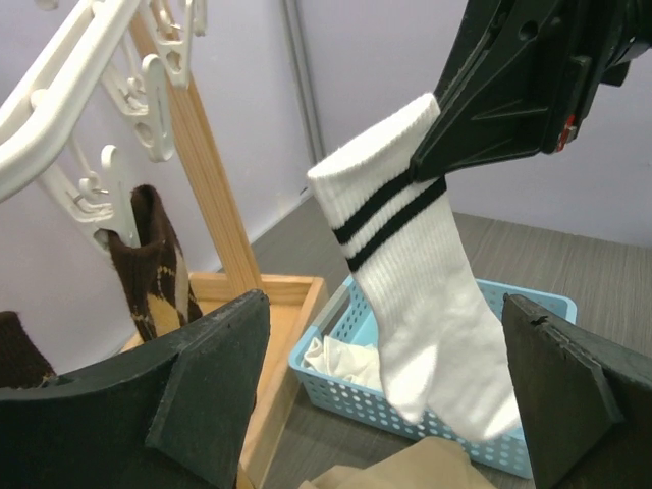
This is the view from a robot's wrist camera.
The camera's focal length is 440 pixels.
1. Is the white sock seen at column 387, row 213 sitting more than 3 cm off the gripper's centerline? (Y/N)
N
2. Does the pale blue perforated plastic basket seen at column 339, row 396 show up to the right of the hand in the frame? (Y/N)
N
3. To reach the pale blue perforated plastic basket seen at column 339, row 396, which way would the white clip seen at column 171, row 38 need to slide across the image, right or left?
right
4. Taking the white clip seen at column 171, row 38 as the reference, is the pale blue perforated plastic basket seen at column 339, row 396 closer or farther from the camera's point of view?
farther
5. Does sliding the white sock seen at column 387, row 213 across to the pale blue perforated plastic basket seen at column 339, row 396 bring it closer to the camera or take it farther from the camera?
farther
